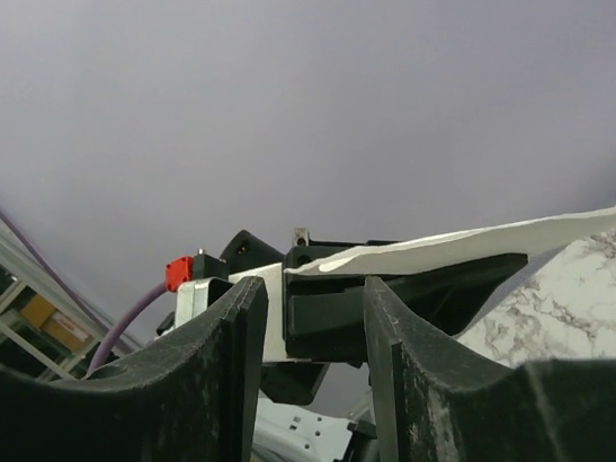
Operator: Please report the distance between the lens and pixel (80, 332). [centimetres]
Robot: 227.1 cm
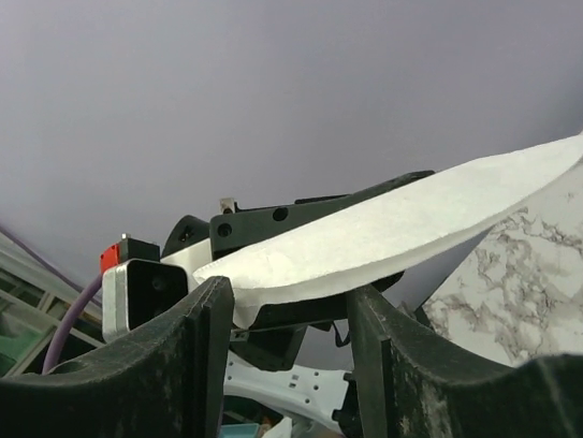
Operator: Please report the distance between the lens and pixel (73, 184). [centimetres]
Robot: 69.3 cm
